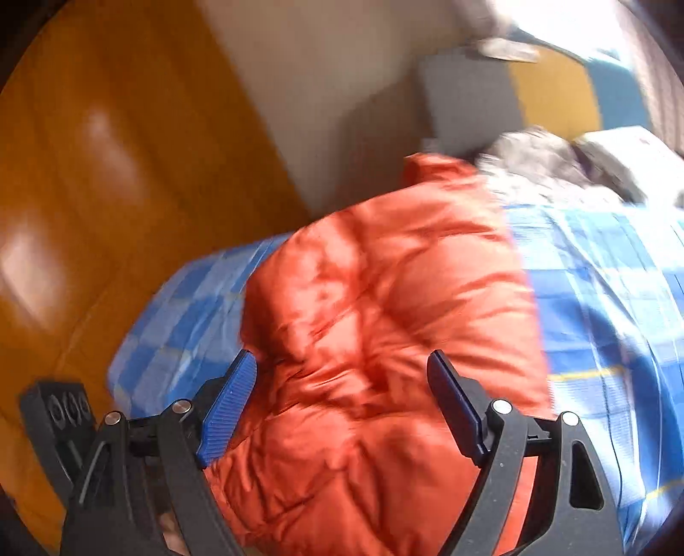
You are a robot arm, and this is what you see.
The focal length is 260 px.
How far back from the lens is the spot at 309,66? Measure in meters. approximately 1.05 m
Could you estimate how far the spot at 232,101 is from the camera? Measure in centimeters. approximately 109 cm
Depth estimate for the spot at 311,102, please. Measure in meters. approximately 1.22 m
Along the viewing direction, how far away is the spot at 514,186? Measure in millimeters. approximately 595 mm
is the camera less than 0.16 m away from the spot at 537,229 no
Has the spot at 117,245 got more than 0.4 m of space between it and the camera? yes
